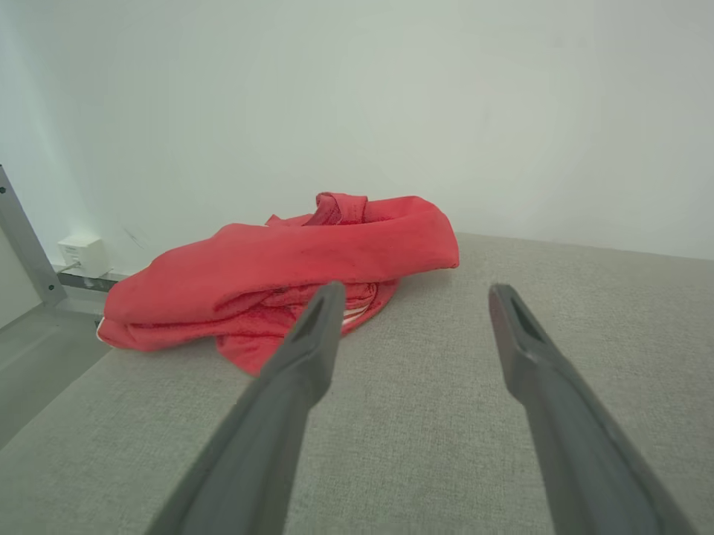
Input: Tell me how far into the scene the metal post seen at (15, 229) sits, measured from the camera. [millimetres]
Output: Roughly 795 mm from the viewpoint.
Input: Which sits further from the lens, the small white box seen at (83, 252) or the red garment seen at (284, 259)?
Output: The small white box is further.
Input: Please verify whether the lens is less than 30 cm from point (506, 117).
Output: No.
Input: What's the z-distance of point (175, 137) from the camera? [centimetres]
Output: Looks like 75.2 cm.
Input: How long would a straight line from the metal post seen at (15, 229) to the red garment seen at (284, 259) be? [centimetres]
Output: I'd say 82.8 cm.
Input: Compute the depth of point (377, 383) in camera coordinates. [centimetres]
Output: The camera is 25.2 cm from point (377, 383).
